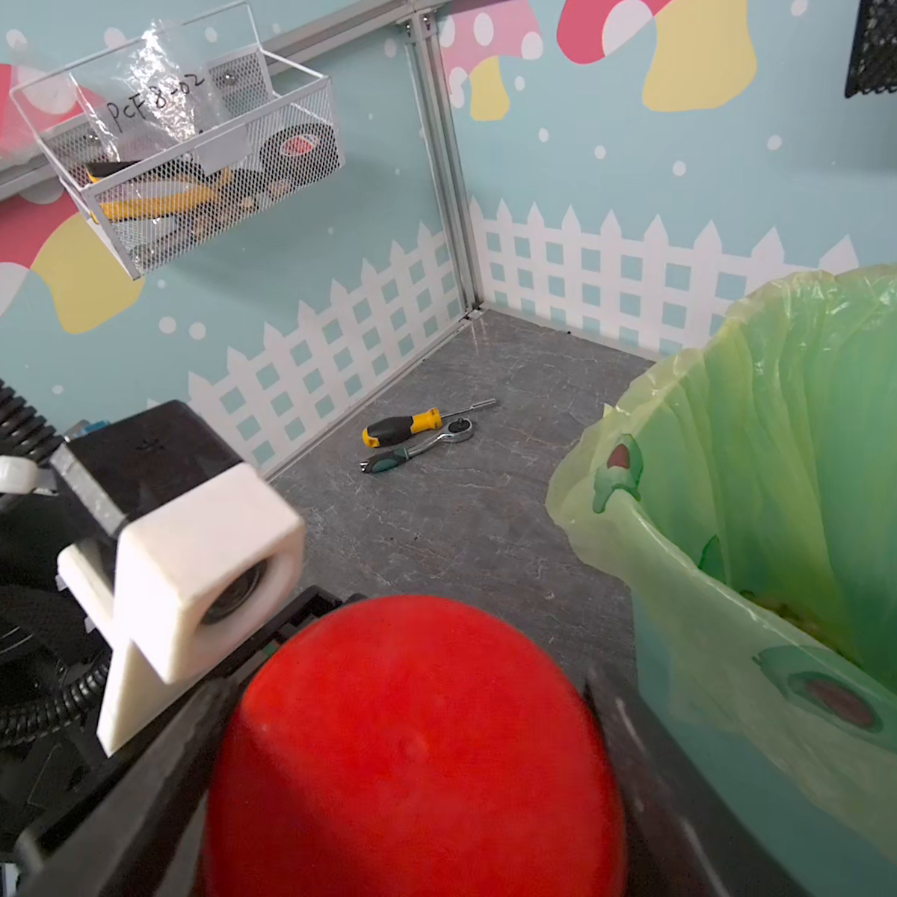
Operator: Is the gripper going to be short of the green bag at x=860, y=475 even after moving 40cm in the direction it points? Yes or no?
Robot: no
Operator: Would you say the green bag at x=860, y=475 is left or right of the gripper? Tell me briefly.
Robot: Going by the photo, right.
